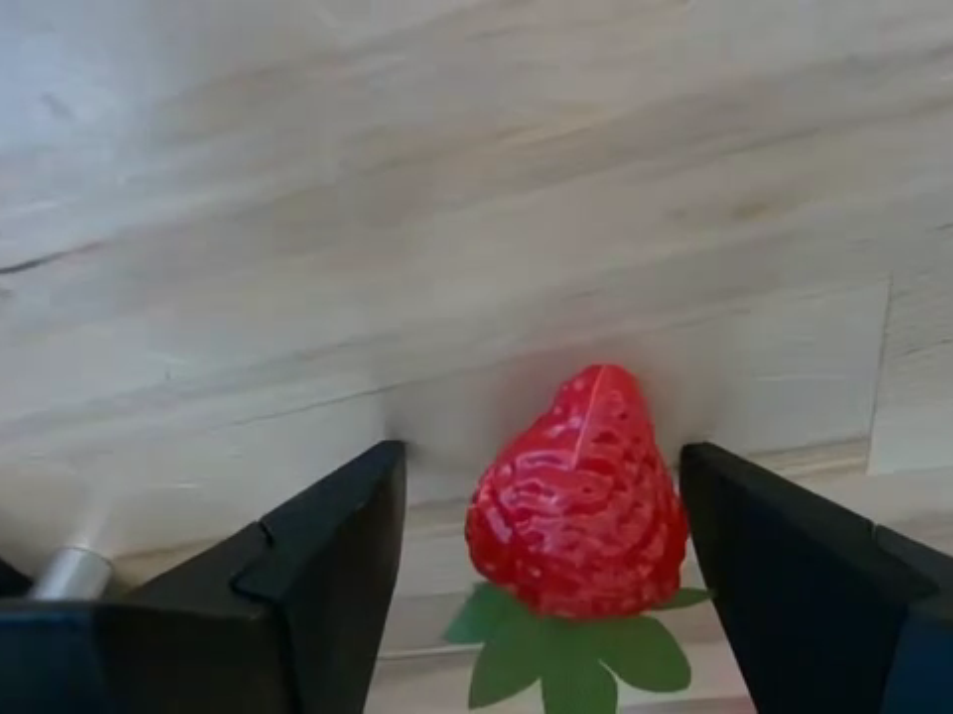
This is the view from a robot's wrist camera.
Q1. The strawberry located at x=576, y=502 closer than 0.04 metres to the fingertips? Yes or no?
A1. Yes.

